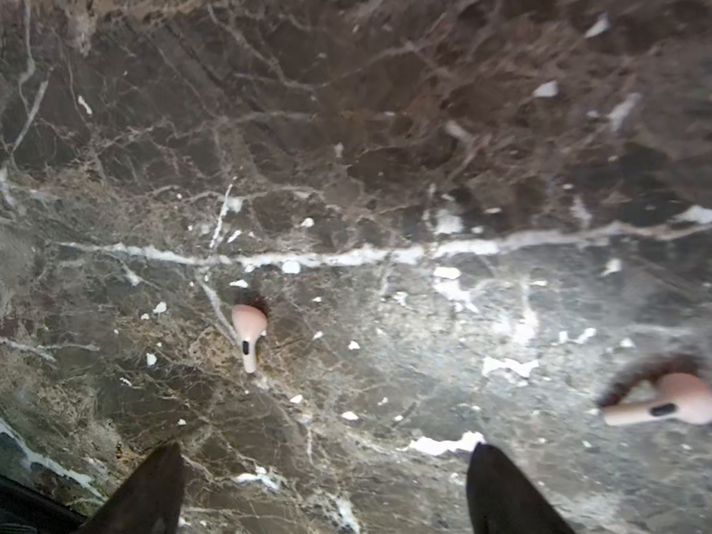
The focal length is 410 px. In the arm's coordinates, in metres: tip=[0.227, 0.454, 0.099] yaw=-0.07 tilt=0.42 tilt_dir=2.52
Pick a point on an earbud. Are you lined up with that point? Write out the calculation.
Earbud: pixel (687, 401)
Where the gripper would land: (388, 314)
Gap right in the image ≈ 0.098 m
Gap up in the image ≈ -0.008 m
Image right, in the arm's axes = (cos(yaw), sin(yaw)) = (cos(-0.07), sin(-0.07)) = (0.998, -0.070)
Image up, in the arm's axes = (-sin(yaw), cos(yaw)) = (0.070, 0.998)
Move = gap right · image right + gap up · image up = 0.098 · (0.998, -0.070) + (-0.008) · (0.070, 0.998) = (0.097, -0.015) m
New position = tip + move = (0.227, 0.454) + (0.097, -0.015) = (0.324, 0.439) m
Length of the move = √(0.097² + (-0.015)²) = 0.098 m
Lined up (within 0.02 m)? 0.098 ≥ 0.02, so no
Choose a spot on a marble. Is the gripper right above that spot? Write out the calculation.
Marble: pixel (495, 111)
Where the gripper would land: (388, 314)
Gap right in the image ≈ 0.034 m
Gap up in the image ≈ 0.076 m
Image right, in the arm's axes = (cos(yaw), sin(yaw)) = (cos(-0.07), sin(-0.07)) = (0.998, -0.070)
Image up, in the arm's axes = (-sin(yaw), cos(yaw)) = (0.070, 0.998)
Move = gap right · image right + gap up · image up = 0.034 · (0.998, -0.070) + 0.076 · (0.070, 0.998) = (0.039, 0.073) m
New position = tip + move = (0.227, 0.454) + (0.039, 0.073) = (0.266, 0.527) m
Length of the move = √(0.039² + 0.073²) = 0.083 m
Lined up (within 0.02 m)? 0.083 ≥ 0.02, so no
